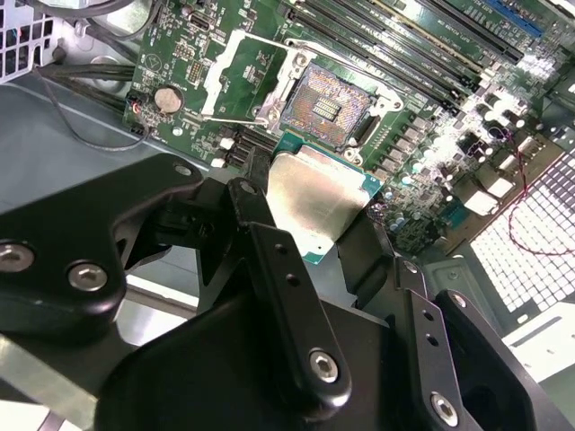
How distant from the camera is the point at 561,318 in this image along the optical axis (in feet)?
0.70

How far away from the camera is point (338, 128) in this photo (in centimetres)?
28.6

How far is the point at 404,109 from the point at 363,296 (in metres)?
0.20

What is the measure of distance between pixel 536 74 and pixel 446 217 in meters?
0.14

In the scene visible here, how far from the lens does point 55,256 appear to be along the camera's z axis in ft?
0.20

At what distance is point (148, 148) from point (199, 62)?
3.19 inches

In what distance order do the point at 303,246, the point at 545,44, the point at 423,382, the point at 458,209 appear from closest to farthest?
the point at 423,382 → the point at 303,246 → the point at 545,44 → the point at 458,209

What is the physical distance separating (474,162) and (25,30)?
0.35m

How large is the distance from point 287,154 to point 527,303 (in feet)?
0.70

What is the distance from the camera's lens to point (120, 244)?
8.5 cm

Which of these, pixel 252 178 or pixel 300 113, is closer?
pixel 252 178

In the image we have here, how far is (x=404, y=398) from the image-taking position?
0.234 feet

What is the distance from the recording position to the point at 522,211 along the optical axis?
0.901 feet

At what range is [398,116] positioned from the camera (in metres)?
0.28

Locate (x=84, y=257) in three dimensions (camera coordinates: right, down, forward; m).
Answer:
(-0.037, 0.008, 0.064)

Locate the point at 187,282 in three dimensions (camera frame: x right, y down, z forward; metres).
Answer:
(-0.056, 0.039, 0.200)

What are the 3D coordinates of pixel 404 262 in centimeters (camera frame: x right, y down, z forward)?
(4.1, 1.7, 12.4)

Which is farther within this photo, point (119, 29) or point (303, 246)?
point (119, 29)

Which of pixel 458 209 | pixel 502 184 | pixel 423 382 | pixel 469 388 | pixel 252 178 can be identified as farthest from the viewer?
pixel 458 209

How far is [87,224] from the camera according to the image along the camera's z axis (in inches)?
2.80

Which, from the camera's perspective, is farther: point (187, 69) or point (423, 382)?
point (187, 69)

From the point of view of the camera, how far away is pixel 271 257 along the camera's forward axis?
0.273ft

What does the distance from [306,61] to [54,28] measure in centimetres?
18.8
